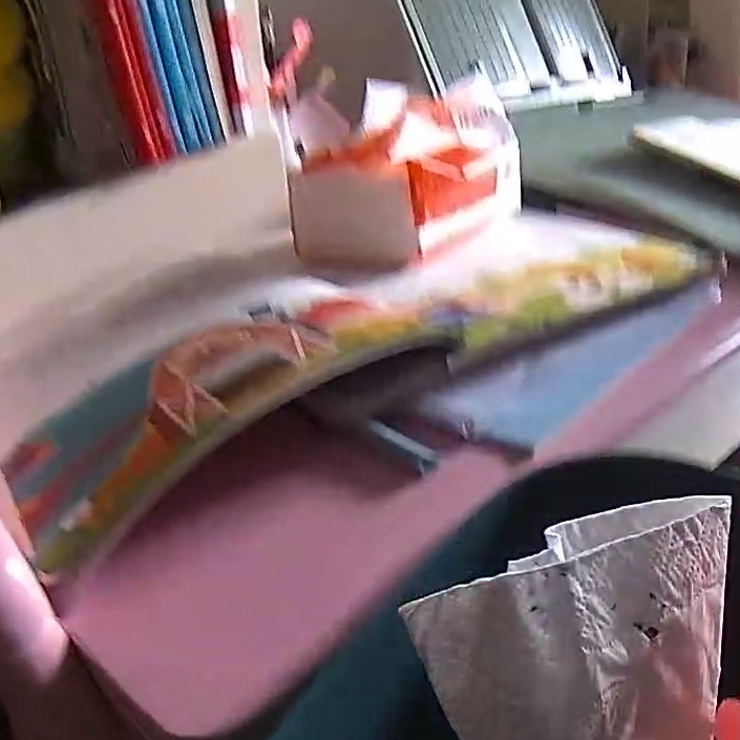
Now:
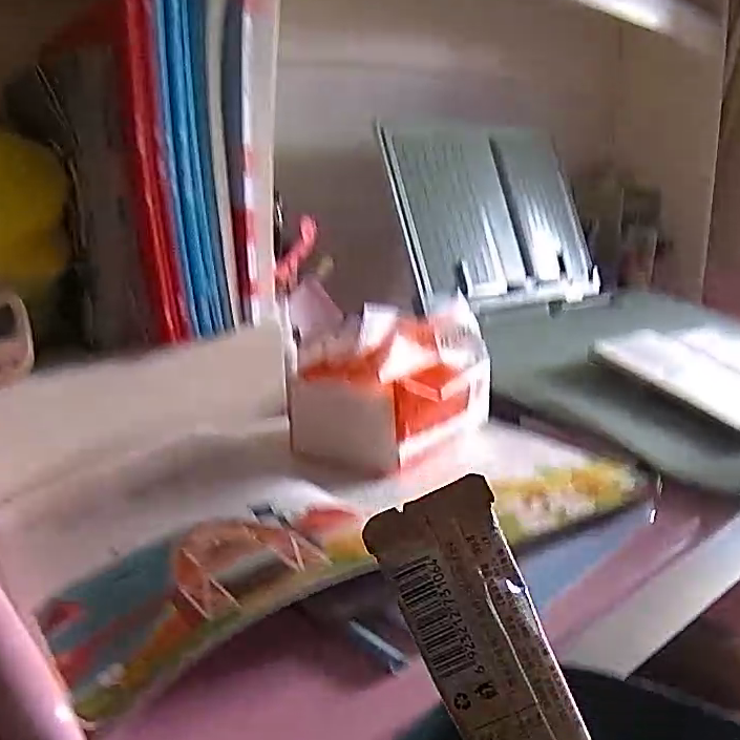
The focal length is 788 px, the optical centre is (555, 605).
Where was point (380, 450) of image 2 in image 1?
[396, 236]
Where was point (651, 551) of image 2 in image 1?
[722, 331]
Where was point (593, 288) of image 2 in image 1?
[624, 88]
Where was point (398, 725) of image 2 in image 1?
[431, 537]
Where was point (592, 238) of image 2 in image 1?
[618, 41]
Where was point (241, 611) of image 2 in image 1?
[230, 416]
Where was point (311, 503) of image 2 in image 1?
[317, 297]
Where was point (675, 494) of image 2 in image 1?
out of view
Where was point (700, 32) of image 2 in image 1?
out of view
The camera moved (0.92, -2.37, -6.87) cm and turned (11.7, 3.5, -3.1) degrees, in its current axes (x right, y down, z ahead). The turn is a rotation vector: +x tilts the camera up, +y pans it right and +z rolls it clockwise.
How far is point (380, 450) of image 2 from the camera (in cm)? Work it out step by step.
In image 1: (396, 236)
Lens distortion: too large to triangulate
Depth ≈ 48.8 cm
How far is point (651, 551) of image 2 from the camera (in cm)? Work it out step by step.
In image 1: (722, 331)
Lens distortion: too large to triangulate
Depth ≈ 49.0 cm
